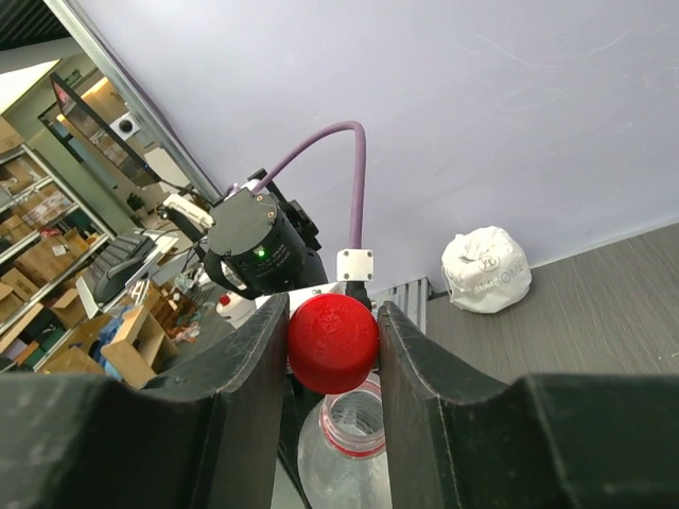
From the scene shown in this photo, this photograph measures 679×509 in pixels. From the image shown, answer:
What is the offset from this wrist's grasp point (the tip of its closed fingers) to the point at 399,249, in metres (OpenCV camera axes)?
(0.125, -0.027, 0.725)

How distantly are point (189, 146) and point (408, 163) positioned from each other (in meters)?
0.434

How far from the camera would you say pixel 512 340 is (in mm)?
654

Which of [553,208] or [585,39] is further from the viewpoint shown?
[553,208]

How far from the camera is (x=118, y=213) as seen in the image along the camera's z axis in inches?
195.27

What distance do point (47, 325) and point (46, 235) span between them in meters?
0.763

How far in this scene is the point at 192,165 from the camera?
814mm

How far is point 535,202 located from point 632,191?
0.515ft

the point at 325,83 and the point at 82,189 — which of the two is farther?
the point at 82,189

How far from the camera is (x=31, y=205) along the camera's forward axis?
3.396 m

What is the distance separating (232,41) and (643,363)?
0.771 metres

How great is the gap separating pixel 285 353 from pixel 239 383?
56 millimetres

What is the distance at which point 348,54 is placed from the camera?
0.670 m

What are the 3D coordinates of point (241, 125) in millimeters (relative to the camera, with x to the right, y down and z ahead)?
(-187, -241, 778)

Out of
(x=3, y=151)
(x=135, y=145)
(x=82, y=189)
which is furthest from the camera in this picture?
(x=82, y=189)

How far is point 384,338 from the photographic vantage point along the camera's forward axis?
0.115 metres

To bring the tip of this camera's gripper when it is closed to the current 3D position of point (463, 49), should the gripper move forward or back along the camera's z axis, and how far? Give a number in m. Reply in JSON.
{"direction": "forward", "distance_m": 0.487}

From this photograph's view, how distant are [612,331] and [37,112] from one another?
571.6 centimetres

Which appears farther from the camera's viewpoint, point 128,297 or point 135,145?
point 128,297

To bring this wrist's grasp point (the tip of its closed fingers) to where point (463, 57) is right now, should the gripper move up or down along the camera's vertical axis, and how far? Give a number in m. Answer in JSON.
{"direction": "up", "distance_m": 0.324}

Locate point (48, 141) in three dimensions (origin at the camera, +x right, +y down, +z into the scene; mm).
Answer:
(-3278, -1259, 4600)

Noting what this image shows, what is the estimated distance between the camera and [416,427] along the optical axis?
0.227ft

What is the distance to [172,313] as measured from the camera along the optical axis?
345.6cm

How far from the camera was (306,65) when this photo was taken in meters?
0.693

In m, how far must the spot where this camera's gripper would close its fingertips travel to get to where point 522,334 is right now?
0.593

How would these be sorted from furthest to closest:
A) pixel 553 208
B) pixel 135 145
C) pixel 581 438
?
pixel 135 145, pixel 553 208, pixel 581 438

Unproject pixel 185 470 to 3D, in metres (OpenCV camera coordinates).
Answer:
(-0.021, 0.029, 0.056)
